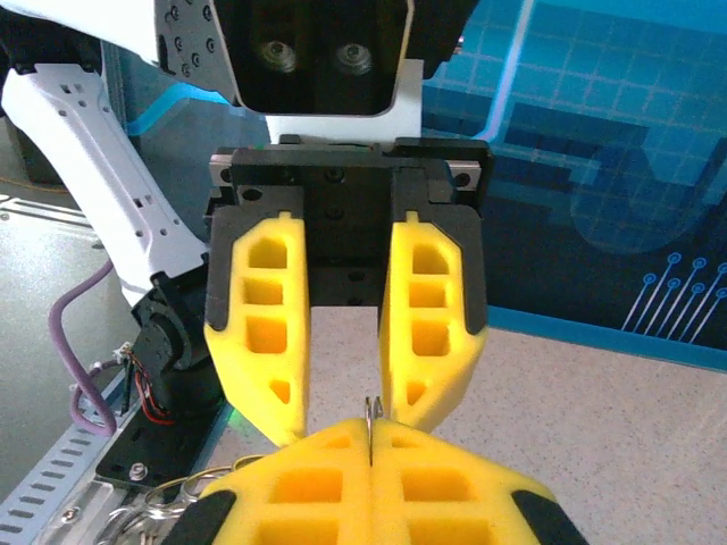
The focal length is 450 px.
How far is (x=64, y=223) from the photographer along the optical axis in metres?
0.709

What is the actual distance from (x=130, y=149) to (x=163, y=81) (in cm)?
30.5

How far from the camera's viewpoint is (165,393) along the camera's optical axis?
1.271ft

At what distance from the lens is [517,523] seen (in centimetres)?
5.6

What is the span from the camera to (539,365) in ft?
1.913

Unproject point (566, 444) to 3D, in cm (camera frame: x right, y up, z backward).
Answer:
(21.5, -17.9, -47.1)

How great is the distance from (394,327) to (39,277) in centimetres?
63.2

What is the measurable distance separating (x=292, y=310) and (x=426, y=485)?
59mm

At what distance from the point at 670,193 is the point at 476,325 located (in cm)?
62.6

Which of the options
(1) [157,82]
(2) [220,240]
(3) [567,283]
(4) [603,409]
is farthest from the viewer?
(3) [567,283]

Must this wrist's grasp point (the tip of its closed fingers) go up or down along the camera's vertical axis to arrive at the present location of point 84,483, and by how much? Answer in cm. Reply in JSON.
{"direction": "down", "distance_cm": 13.2}

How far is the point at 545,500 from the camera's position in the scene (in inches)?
2.39

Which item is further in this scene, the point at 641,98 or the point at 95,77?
the point at 641,98

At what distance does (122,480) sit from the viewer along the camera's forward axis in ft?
1.165

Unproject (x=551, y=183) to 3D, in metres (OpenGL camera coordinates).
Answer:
(0.256, 0.129, -0.610)

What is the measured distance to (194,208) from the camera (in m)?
0.696

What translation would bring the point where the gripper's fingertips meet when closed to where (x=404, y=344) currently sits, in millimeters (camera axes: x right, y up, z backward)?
(9, 17, -22)

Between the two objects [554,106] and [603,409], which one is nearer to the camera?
[603,409]

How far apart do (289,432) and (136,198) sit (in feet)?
1.022

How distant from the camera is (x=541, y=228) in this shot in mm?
642

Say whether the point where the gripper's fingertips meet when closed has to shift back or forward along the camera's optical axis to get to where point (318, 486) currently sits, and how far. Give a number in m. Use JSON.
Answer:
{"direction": "back", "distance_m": 0.021}

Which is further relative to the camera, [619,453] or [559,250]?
[559,250]

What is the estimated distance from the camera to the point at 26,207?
28.91 inches

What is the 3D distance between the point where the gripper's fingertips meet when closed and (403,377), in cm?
2.2

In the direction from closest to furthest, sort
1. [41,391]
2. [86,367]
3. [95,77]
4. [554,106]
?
[95,77]
[41,391]
[86,367]
[554,106]

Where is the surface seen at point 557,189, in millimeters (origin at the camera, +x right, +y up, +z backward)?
(265, 122, -612)

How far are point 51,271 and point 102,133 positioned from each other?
337 mm
